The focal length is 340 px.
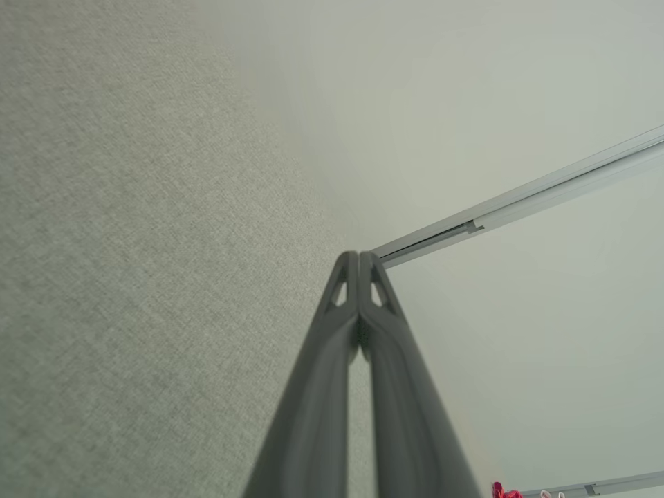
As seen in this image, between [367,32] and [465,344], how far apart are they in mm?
677

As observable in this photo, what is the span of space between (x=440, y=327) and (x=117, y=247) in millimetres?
708

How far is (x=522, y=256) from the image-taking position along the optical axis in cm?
63.1

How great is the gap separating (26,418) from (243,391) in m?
0.09

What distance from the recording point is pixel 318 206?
1.203 ft

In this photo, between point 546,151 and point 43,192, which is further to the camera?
point 546,151

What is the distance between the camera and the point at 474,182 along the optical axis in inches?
23.82

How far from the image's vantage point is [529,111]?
0.53 m

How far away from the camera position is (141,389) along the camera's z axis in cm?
15.7

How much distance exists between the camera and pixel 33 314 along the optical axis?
13.7 centimetres

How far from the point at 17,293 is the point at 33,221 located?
3.2cm

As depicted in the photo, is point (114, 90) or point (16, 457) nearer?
point (16, 457)

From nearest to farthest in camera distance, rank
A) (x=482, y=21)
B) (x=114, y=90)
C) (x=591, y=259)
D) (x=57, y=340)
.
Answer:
(x=57, y=340), (x=114, y=90), (x=482, y=21), (x=591, y=259)

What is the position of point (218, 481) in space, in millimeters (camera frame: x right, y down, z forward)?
(-54, 111, 167)

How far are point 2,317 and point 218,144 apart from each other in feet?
0.58

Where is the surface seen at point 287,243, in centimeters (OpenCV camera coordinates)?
(-3.6, -0.4, 28.4)

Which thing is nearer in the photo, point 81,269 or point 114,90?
point 81,269

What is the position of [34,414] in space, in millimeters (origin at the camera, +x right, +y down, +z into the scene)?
(-105, 59, 126)

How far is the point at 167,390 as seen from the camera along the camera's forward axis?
16.5cm

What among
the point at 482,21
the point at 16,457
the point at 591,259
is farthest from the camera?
the point at 591,259

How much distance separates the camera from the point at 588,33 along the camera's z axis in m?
0.45

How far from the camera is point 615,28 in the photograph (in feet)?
1.44

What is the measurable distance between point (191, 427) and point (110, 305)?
0.07 meters
